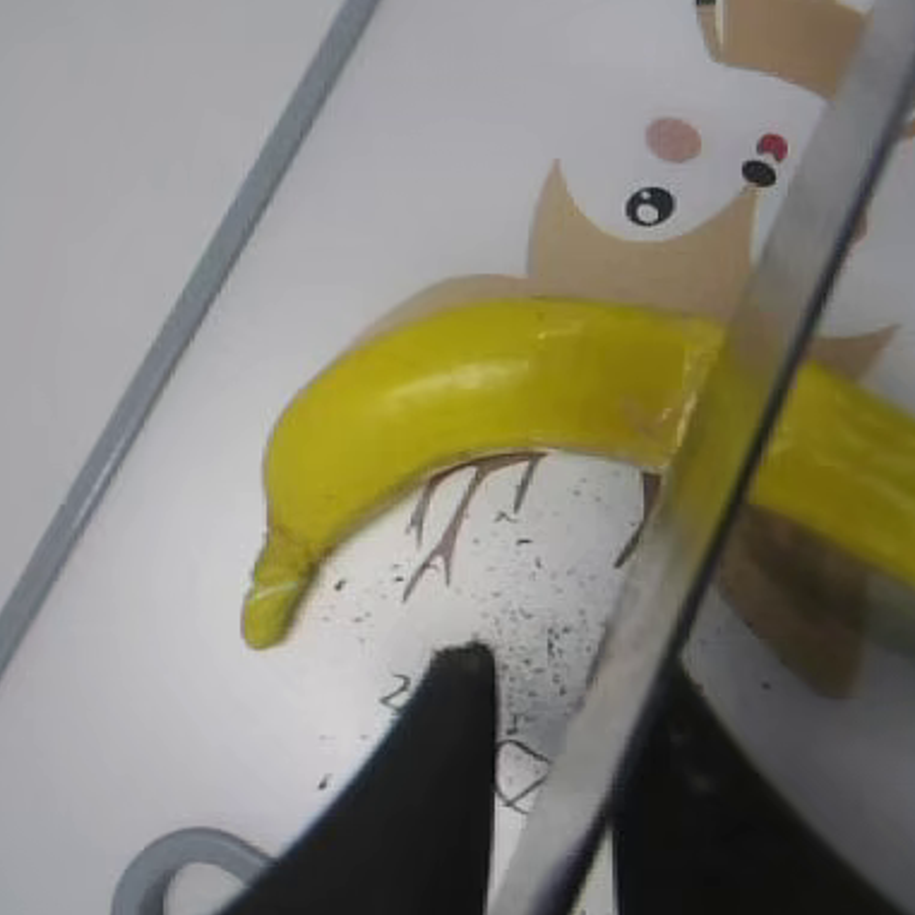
Q: Do you know how far the fingertips are from the banana at (483, 404)?
A: 5.2 in.
